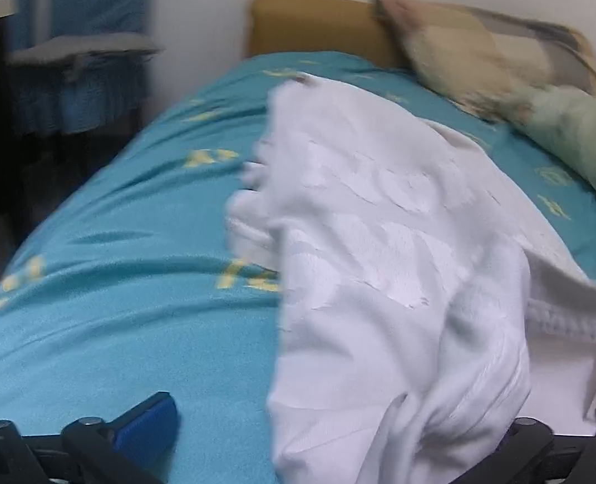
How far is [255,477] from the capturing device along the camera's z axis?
15.3cm

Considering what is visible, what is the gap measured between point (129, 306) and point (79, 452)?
169 mm

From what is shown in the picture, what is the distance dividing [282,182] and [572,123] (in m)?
0.61

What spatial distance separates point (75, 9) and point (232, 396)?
1.36 m

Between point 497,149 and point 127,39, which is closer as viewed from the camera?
point 497,149

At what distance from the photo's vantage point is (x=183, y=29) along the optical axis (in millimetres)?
1147

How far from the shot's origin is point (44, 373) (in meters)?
0.19

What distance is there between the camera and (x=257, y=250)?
26.3 centimetres

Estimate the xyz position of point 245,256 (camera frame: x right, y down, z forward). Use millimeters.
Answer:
(-34, 9, 268)

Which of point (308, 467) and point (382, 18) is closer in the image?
point (308, 467)

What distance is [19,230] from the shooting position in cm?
73.9

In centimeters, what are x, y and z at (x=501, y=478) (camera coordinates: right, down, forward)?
(4.0, 4.5, 6.4)

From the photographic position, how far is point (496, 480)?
6.3cm

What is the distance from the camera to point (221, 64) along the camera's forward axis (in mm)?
1200

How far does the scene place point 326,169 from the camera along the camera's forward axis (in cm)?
24.8

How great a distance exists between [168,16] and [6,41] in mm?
692

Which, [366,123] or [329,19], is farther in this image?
[329,19]

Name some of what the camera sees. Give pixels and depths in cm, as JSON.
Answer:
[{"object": "white garment", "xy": [378, 266], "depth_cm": 19.9}, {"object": "teal bed sheet", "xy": [105, 300], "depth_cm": 23.6}]
